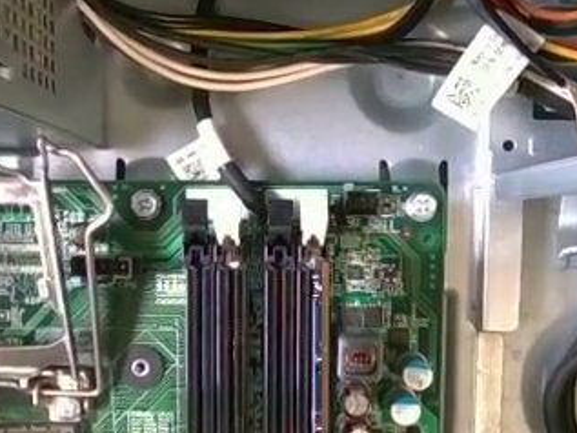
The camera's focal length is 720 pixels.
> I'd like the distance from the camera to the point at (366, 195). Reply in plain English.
The estimated depth of the point at (366, 195) from the camera is 18.8 cm.
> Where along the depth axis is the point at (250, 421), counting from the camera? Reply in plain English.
The point at (250, 421) is at a depth of 18.4 cm.
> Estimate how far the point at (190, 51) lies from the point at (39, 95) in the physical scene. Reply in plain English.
The distance from the point at (39, 95) to the point at (190, 51) is 4.8 cm.
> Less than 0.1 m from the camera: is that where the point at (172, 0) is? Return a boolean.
False
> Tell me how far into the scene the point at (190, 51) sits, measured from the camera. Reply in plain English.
Relative to the camera, the point at (190, 51) sits at a depth of 18.6 cm.
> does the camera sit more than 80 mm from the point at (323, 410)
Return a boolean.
True
